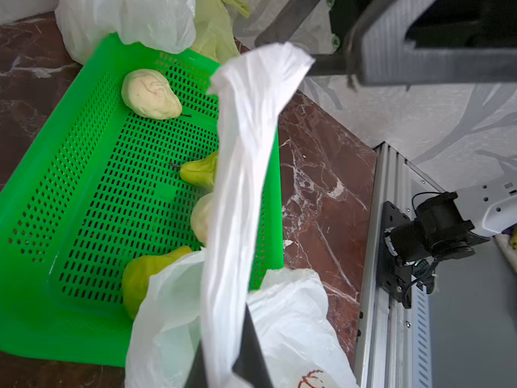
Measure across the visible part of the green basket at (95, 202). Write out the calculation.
True span ≈ 38.3 cm
Opposite edges: (13, 353), (205, 57)
Span in the image = √((205 − 13)² + (353 − 57)²) = 353 px
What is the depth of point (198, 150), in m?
0.434
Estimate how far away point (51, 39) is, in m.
0.427
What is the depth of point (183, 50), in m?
0.387
